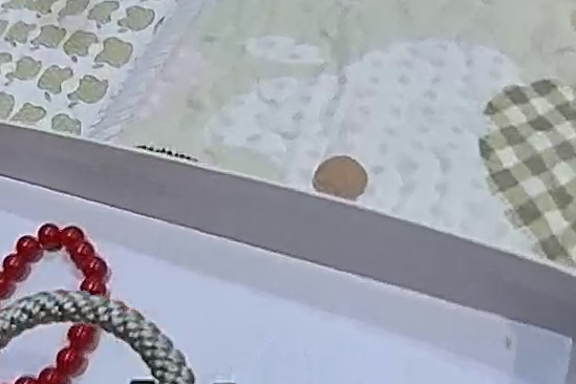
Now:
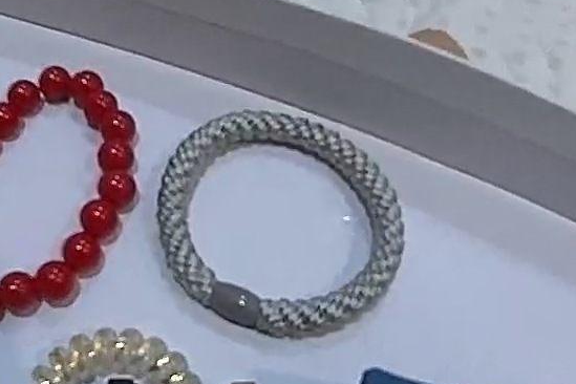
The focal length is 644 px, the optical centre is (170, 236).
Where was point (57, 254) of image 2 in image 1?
[52, 362]
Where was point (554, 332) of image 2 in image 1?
out of view
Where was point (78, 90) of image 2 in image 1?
[66, 241]
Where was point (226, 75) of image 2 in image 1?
[173, 218]
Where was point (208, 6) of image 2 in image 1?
[150, 172]
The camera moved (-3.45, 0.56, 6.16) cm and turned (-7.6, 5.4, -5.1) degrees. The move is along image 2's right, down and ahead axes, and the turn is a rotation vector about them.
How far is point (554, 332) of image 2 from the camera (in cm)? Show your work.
In image 1: out of view, so can't triangulate
Estimated depth ~ 13.3 cm
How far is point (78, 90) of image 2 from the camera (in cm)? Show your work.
In image 1: (66, 241)
Lens distortion: small
With the camera's turn undone = (66, 241) rotated by (7.6, -5.4, 5.1) degrees = (5, 142)
Disparity in x = 5 - 78 = -73 px
Pixels from centre = 5 - 170 = -165 px
Depth = (focal length * move right - pixels from centre * move ahead) / disparity = (644 * (-3.45) - (-165) * 6.16) / (-73) = (-2221.8 - (-1016.4)) / (-73) = -1205.4 / (-73) = 16.5 cm
